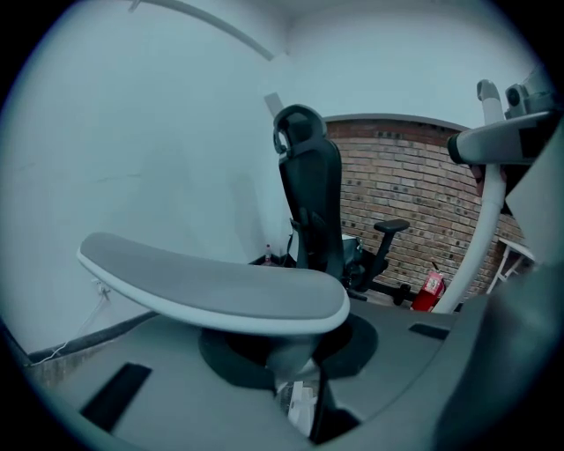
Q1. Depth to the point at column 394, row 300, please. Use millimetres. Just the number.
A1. 908

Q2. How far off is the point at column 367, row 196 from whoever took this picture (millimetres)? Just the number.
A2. 961

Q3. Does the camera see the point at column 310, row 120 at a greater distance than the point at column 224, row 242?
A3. no

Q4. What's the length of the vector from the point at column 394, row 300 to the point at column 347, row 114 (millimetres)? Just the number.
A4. 1610

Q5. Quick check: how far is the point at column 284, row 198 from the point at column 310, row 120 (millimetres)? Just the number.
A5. 922

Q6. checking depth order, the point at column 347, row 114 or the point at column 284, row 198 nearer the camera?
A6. point at column 347, row 114

